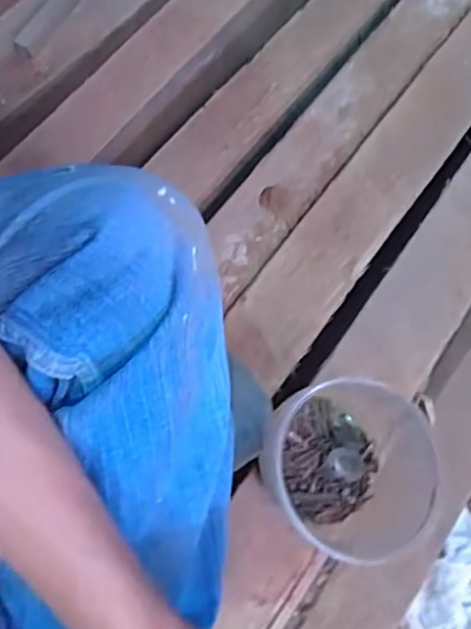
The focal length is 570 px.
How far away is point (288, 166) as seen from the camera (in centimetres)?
55.1

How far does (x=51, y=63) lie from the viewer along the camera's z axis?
1.957ft

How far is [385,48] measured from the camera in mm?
580

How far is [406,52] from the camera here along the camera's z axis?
0.581m

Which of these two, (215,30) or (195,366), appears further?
(215,30)

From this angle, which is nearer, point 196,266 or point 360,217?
point 196,266

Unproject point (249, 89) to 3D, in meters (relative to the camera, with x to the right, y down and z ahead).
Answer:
(0.015, -0.231, 0.553)

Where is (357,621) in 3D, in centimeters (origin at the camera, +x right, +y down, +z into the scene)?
(9.0, 22.2, 48.7)

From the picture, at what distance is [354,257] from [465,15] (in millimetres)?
320

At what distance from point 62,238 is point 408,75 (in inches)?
17.80

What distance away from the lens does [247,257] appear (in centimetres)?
53.6

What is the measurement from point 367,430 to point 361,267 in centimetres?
13.9

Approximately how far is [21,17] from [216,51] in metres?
0.235

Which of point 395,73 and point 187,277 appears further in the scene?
point 395,73

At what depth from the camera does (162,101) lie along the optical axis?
0.590 m

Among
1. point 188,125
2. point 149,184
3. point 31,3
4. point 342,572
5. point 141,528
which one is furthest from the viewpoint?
point 31,3

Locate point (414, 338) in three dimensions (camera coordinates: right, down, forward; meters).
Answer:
(0.155, 0.016, 0.516)

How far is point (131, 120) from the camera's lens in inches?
22.56

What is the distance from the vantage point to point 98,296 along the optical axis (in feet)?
0.929

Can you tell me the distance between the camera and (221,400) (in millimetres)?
355

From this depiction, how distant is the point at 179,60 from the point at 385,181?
252mm

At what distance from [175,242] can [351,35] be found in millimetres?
421

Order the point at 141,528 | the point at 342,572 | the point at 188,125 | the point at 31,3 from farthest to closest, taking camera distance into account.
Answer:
the point at 31,3 > the point at 188,125 > the point at 342,572 > the point at 141,528
